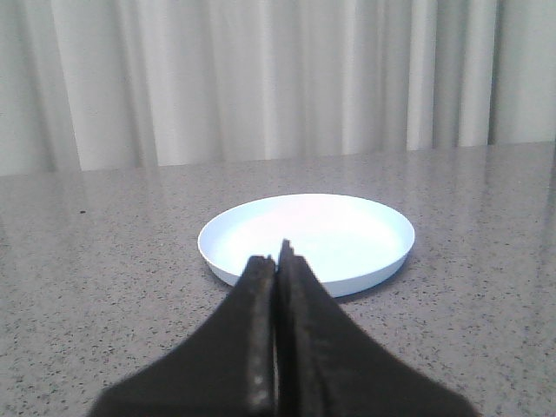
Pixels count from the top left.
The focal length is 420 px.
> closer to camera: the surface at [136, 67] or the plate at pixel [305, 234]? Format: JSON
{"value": "plate at pixel [305, 234]"}
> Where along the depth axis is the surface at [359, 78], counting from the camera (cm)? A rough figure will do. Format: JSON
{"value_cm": 68}
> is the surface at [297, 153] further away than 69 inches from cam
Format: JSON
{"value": false}
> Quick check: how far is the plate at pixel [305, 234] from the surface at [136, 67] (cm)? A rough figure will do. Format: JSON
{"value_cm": 43}
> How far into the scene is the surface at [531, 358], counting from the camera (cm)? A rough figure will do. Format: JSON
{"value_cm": 23}
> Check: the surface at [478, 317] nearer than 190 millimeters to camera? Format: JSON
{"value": false}
